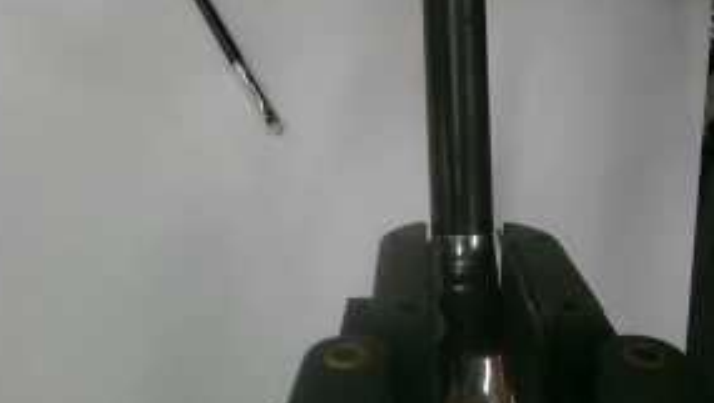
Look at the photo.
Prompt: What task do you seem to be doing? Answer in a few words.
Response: Handling slim, brush-like tools

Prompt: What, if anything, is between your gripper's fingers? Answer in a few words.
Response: A dark rod with a shiny metal section

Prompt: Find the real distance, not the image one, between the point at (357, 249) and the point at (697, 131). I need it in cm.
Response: 16.1 centimeters

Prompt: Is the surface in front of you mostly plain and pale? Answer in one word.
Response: Yes

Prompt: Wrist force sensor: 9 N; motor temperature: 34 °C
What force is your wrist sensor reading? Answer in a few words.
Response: 9 N

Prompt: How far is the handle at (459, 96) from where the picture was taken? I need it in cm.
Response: 8.2 centimeters

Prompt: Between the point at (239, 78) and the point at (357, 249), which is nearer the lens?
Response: the point at (357, 249)

